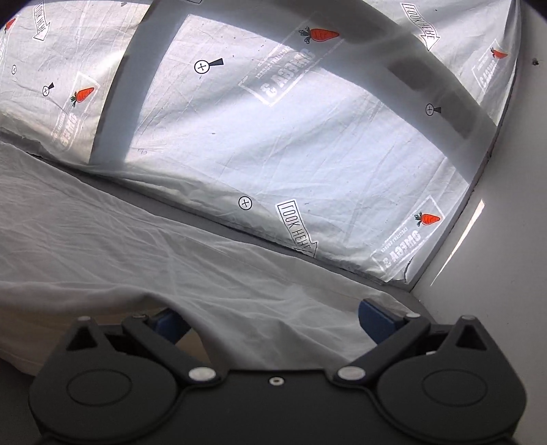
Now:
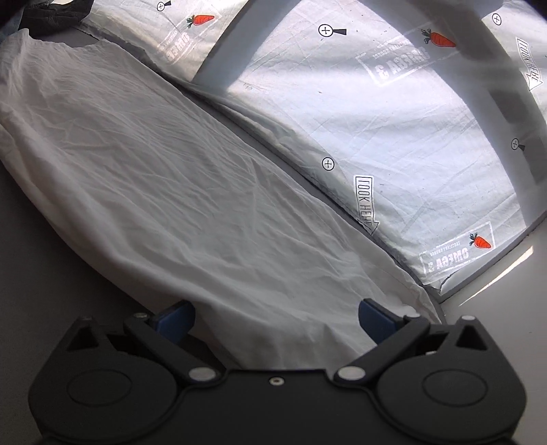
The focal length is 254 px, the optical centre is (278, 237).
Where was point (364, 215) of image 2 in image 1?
[299, 240]
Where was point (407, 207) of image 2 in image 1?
[341, 215]
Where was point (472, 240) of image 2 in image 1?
[419, 221]
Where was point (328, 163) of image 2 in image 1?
[245, 202]
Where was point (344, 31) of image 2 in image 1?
[220, 61]
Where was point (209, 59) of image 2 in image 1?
[99, 135]
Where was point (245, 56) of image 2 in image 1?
[131, 120]
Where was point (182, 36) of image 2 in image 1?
[69, 117]
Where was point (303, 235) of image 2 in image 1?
[236, 293]
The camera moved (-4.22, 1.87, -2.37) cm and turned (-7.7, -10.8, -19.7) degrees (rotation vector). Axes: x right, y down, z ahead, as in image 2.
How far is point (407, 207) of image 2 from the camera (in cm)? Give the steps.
Same point in image 1: (341, 215)
Lens distortion: too large to triangulate
Depth ~ 54.4 cm
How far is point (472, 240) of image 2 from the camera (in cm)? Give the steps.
Same point in image 1: (419, 221)
Lens distortion: too large to triangulate
Depth ~ 51.0 cm
